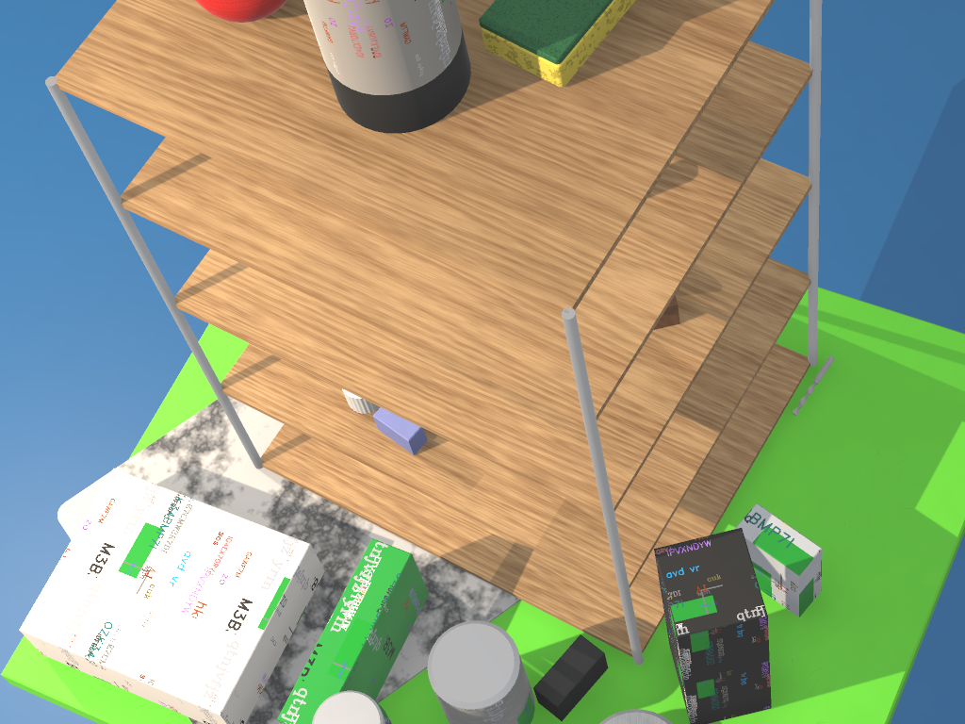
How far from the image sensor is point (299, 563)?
167.2cm

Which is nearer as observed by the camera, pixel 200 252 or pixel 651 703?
pixel 651 703

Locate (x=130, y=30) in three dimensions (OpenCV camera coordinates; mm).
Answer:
(-233, -220, 1307)

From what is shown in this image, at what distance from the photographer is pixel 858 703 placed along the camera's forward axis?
1609 mm

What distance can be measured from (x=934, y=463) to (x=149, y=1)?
2.608 ft

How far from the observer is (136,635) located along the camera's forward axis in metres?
1.660

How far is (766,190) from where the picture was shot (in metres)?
1.514

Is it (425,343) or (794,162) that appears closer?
(425,343)

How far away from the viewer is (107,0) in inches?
124.40

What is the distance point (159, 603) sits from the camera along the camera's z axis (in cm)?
167.2

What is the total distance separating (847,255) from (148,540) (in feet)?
4.403

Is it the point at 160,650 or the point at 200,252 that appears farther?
the point at 200,252

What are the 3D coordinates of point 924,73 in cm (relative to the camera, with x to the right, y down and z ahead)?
(64.4, -42.0, 287.0)

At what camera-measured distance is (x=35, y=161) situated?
3021mm

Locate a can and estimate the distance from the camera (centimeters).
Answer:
(480,676), 155.0 centimeters

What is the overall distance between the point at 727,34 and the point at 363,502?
665 millimetres

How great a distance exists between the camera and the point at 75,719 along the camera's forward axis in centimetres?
256.4

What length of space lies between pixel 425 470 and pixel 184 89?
0.442 m
